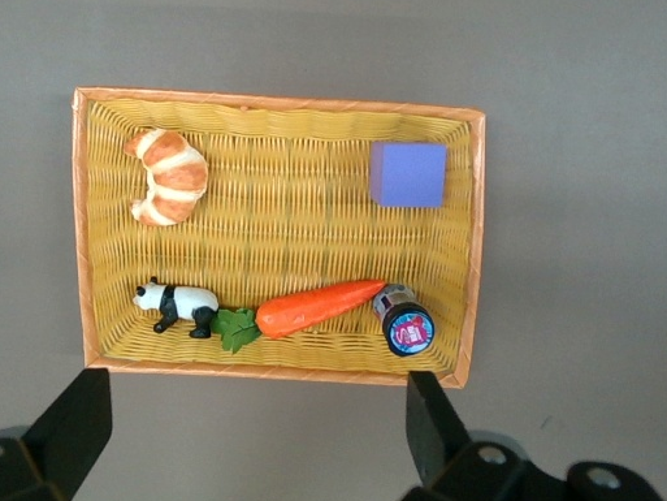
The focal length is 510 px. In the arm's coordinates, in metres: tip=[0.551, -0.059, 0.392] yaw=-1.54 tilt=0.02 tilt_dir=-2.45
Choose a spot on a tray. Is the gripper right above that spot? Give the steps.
Tray: at (287, 220)
Spot straight below the gripper: (276, 229)
Error right in the picture ≈ 0.013 m
Error up in the picture ≈ 0.009 m
Picture right, in the arm's axes = (cos(yaw), sin(yaw)) = (cos(-1.54), sin(-1.54)) = (0.031, -1.000)
Picture up, in the arm's axes = (-sin(yaw), cos(yaw)) = (1.000, 0.031)
Move = error right × picture right + error up × picture up = 0.013 × (0.031, -1.000) + 0.009 × (1.000, 0.031) = (0.009, -0.013) m
Goal = tip + move = (0.551, -0.059) + (0.009, -0.013) = (0.560, -0.072) m
Length of the move = √(0.009² + (-0.013)²) = 0.016 m
Lined up (within 0.02 m)? 0.016 < 0.02, so yes
